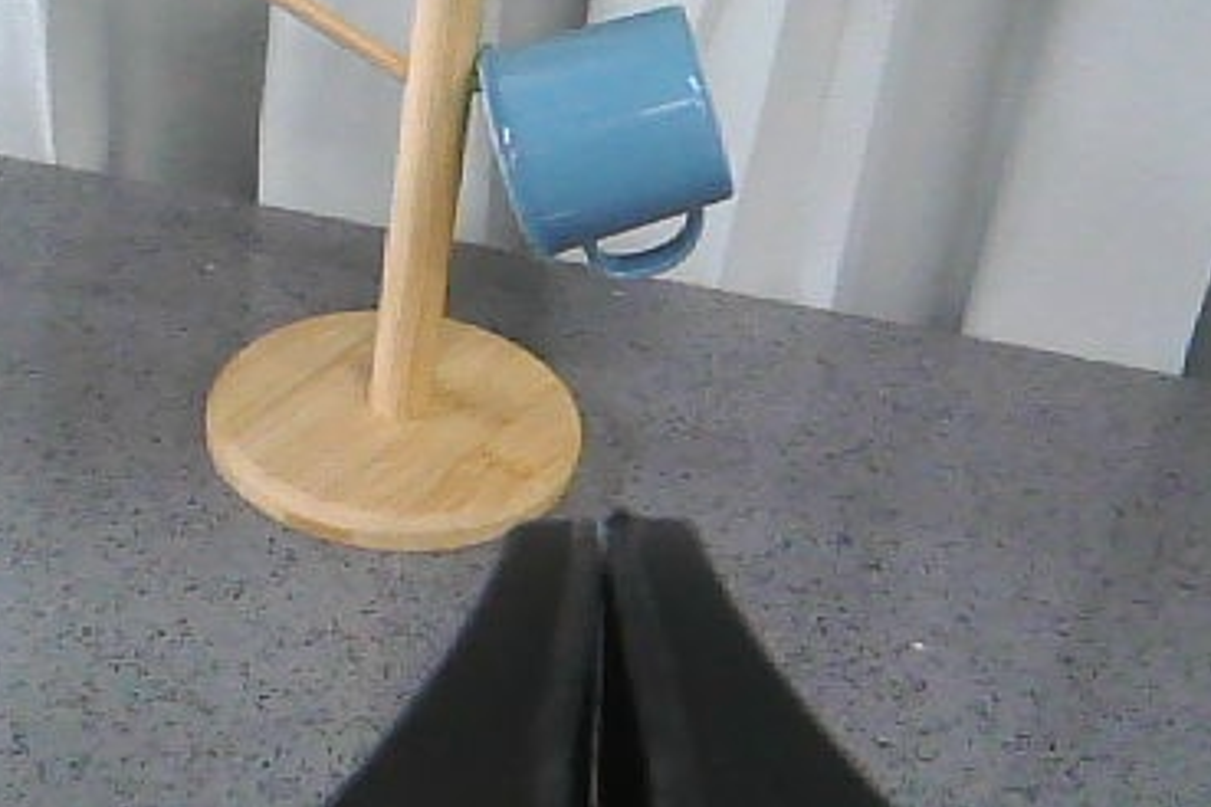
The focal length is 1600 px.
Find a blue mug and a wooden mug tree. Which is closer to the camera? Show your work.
Blue mug: at (602, 119), depth ≈ 48.9 cm
Wooden mug tree: at (392, 424), depth ≈ 55.6 cm
Comparison: 48.9 < 55.6
Answer: blue mug
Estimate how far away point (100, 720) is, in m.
0.44
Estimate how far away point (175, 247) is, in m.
0.66
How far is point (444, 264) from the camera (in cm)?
54.0
